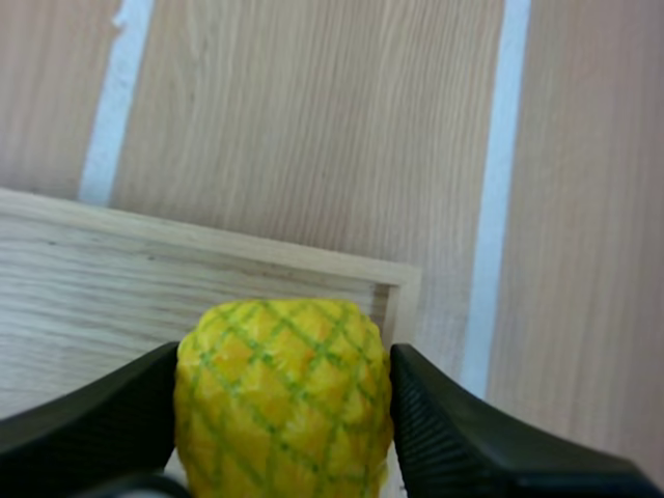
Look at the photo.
The scene depth at the spot at [637, 187] is 7.2in.
Out of the wooden tray at pixel [208, 270] and the pineapple at pixel [280, 415], the one further from the camera is the wooden tray.
As far as I can tell, the spot at [89, 170] is 6.3in from the camera.
The estimated depth of the spot at [51, 116] from the camera is 6.3in.
The estimated depth of the spot at [86, 313] from the camera is 5.8in.
From the lens, the spot at [335, 285] is about 6.1in away.
In this photo, of the spot at [56, 332] and the spot at [495, 236], the one closer to the camera is the spot at [56, 332].
The segment joining the wooden tray at pixel [208, 270] and the pineapple at pixel [280, 415] has a length of 3.1in.
